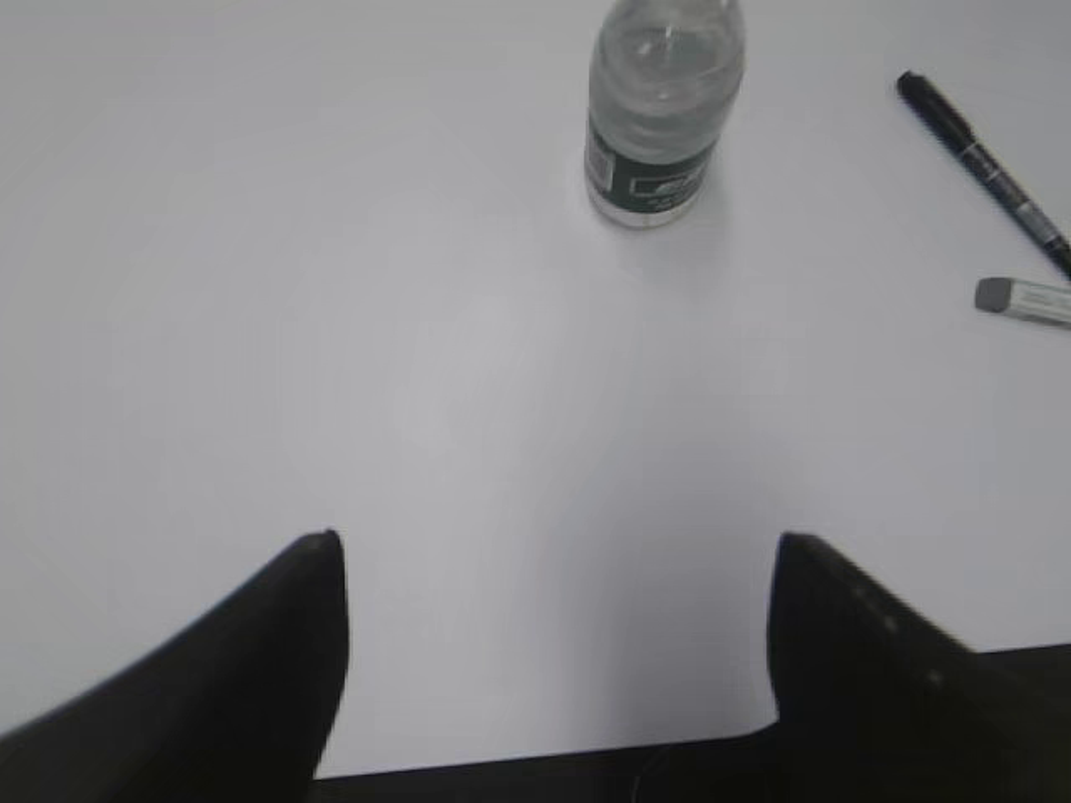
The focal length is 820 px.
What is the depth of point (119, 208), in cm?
42.6
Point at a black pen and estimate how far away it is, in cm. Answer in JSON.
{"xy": [921, 92], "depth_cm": 41.2}
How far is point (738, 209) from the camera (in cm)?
41.4
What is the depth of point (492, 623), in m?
0.381
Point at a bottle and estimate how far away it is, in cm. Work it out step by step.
Position in the image: (666, 62)
Opposite edges: (590, 109), (727, 116)
Size in the image = sqrt((727 - 590)^2 + (116 - 109)^2) = 137 px
True size ≈ 5.3 cm
Distance from the camera = focal length * true size / size in the image = 820 * 5.3 / 137 = 31.7 cm
